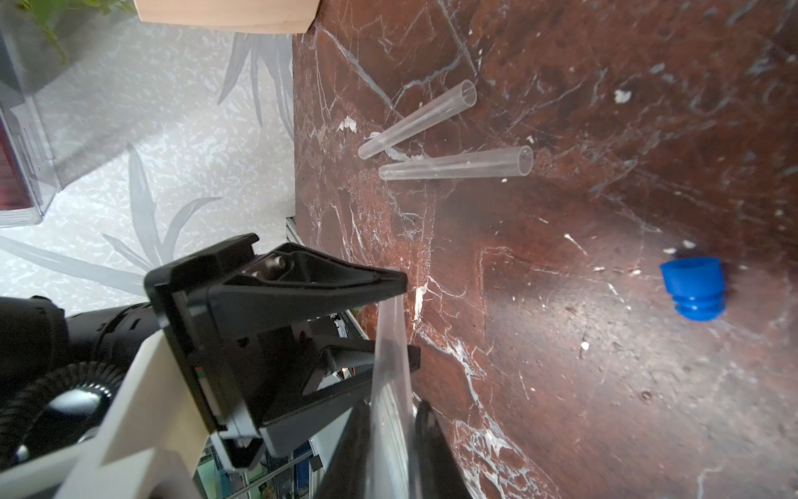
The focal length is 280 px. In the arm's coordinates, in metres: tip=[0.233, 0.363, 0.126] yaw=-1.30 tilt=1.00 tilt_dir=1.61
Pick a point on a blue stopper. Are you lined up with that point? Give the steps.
Blue stopper: pixel (694, 276)
Spot straight below the gripper: (402, 406)
Gap right in the picture ≈ 0.045 m
Gap up in the picture ≈ 0.039 m
Picture right, in the arm's axes = (cos(yaw), sin(yaw)) = (cos(-1.30), sin(-1.30)) = (0.267, -0.964)
Picture up, in the arm's axes = (-sin(yaw), cos(yaw)) = (0.964, 0.267)
Move = gap right × picture right + gap up × picture up = 0.045 × (0.267, -0.964) + 0.039 × (0.964, 0.267) = (0.050, -0.033) m
New position = tip + move = (0.233, 0.363) + (0.050, -0.033) = (0.283, 0.330) m
Length of the move = √(0.050² + (-0.033)²) = 0.060 m
Lined up (within 0.02 m)? 0.060 ≥ 0.02, so no
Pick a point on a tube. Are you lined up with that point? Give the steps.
Tube: pixel (458, 99)
Spot straight below the gripper: (402, 406)
Gap right in the picture ≈ -0.078 m (as if seen from straight overhead; perspective puts the point's pixel right of the landing spot)
Gap up in the picture ≈ 0.115 m
Picture right, in the arm's axes = (cos(yaw), sin(yaw)) = (cos(-1.30), sin(-1.30)) = (0.267, -0.964)
Picture up, in the arm's axes = (-sin(yaw), cos(yaw)) = (0.964, 0.267)
Move = gap right × picture right + gap up × picture up = -0.078 × (0.267, -0.964) + 0.115 × (0.964, 0.267) = (0.090, 0.106) m
New position = tip + move = (0.233, 0.363) + (0.090, 0.106) = (0.323, 0.469) m
Length of the move = √(0.090² + 0.106²) = 0.139 m
Lined up (within 0.02 m)? 0.139 ≥ 0.02, so no
